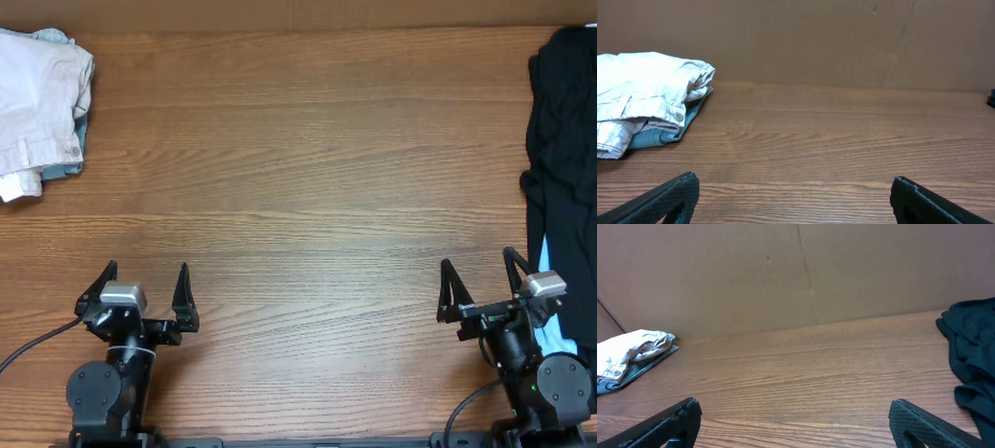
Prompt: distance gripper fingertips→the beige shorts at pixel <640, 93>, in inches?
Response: 13.6 inches

